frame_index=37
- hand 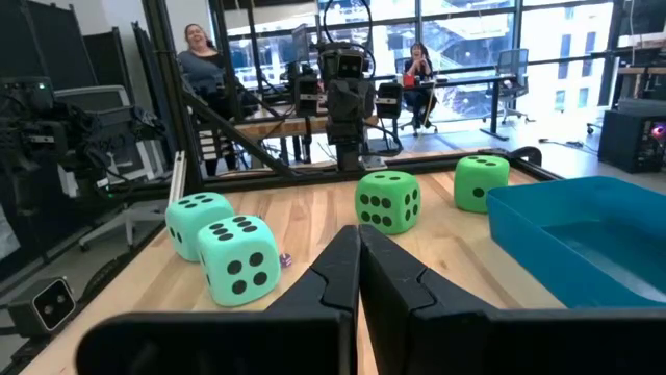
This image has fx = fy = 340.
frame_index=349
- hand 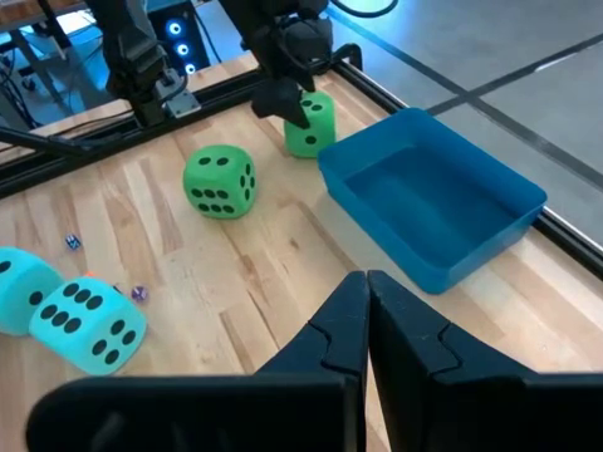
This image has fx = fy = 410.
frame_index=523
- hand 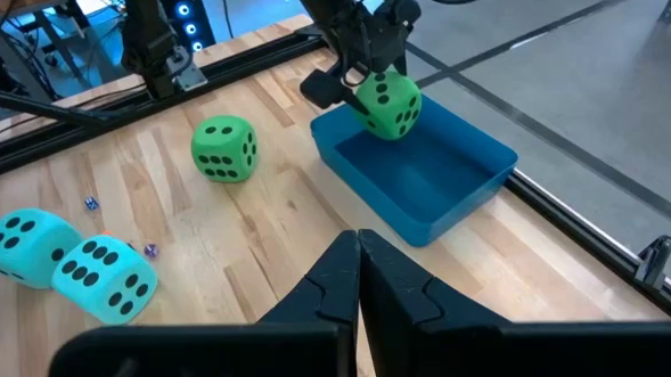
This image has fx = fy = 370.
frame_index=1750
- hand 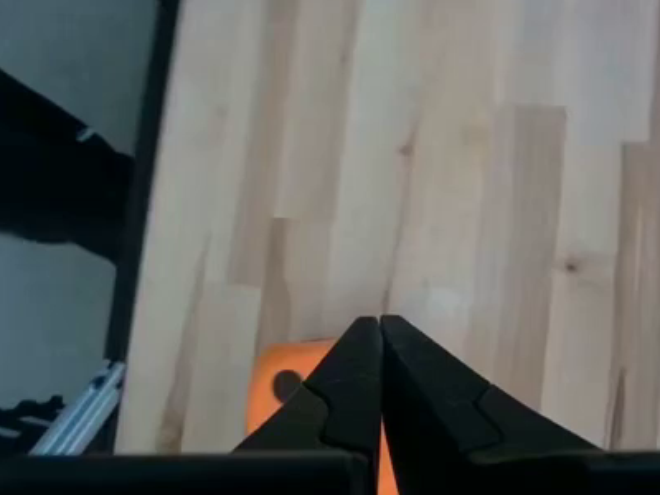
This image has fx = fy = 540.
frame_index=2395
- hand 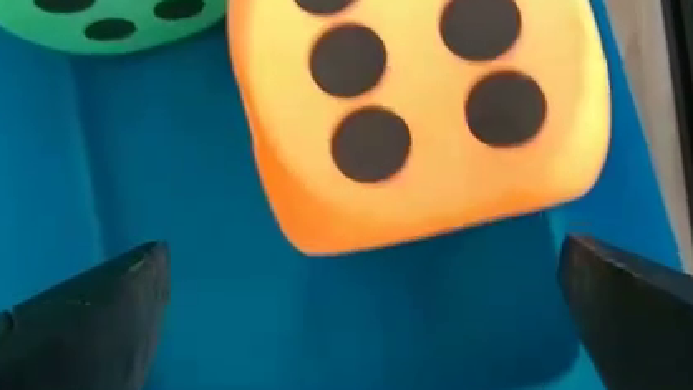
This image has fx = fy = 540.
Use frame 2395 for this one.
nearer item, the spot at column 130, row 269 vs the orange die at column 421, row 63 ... the spot at column 130, row 269
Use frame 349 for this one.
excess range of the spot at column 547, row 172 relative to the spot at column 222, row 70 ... 0.8 metres
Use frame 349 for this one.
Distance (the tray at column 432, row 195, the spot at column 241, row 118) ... 0.4 metres
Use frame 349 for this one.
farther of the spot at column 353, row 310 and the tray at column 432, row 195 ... the tray at column 432, row 195
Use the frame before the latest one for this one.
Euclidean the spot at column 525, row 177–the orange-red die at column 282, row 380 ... 0.2 metres
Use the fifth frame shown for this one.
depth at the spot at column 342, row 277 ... 0.2 metres
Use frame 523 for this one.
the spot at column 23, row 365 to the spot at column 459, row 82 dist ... 2.2 metres
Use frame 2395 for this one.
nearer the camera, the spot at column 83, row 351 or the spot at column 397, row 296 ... the spot at column 83, row 351
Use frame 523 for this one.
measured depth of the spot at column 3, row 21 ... 1.3 metres
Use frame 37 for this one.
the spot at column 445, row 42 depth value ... 4.4 metres
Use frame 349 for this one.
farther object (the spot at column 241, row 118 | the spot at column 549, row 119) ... the spot at column 549, row 119
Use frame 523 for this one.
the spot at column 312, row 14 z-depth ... 0.4 metres
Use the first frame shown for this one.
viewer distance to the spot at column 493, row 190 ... 0.5 metres
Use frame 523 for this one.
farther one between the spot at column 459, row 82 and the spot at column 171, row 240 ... the spot at column 459, row 82
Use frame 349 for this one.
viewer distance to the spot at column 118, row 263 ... 0.6 metres
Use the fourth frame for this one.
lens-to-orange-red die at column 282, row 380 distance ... 0.3 metres
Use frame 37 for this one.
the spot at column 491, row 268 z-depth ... 0.4 metres
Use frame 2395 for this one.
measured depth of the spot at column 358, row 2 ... 0.1 metres
